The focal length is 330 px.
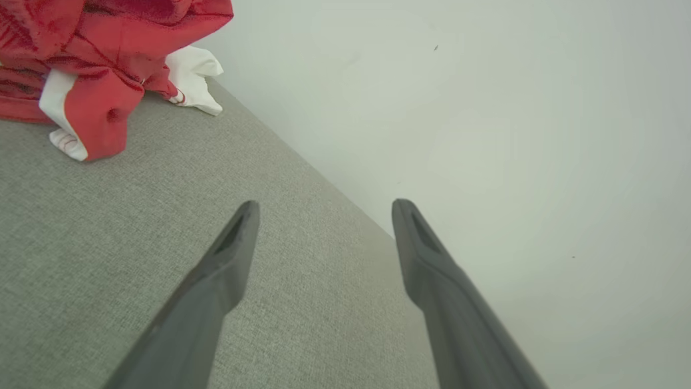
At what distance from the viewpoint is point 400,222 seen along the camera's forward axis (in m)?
0.097

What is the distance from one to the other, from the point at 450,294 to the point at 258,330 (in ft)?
0.572

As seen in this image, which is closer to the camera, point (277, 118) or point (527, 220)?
point (277, 118)

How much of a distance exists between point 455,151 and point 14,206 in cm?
60.7

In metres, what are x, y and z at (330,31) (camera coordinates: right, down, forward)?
(-0.022, -0.264, 0.514)

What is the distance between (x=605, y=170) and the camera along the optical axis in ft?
2.124

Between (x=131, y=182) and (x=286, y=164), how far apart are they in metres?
0.202

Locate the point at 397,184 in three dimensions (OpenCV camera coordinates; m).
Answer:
(0.103, -0.019, 0.652)

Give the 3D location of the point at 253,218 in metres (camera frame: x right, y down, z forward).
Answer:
(-0.029, 0.008, 0.101)

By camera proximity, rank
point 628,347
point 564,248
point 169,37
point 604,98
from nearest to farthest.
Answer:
point 169,37
point 604,98
point 564,248
point 628,347

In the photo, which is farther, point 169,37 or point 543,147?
point 543,147

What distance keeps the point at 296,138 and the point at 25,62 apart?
1.491 feet

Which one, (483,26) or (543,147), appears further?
(543,147)

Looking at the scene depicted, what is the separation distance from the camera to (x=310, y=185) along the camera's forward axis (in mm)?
404

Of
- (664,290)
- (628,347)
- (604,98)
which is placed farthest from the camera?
(628,347)

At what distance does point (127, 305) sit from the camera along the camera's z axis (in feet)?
0.537

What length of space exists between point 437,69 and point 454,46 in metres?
0.043

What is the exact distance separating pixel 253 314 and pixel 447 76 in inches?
19.51

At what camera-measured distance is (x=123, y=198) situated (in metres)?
0.195

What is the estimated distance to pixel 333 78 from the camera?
0.549 meters

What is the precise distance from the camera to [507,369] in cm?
5.8

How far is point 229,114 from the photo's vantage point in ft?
1.204

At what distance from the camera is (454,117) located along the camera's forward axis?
1.929 ft
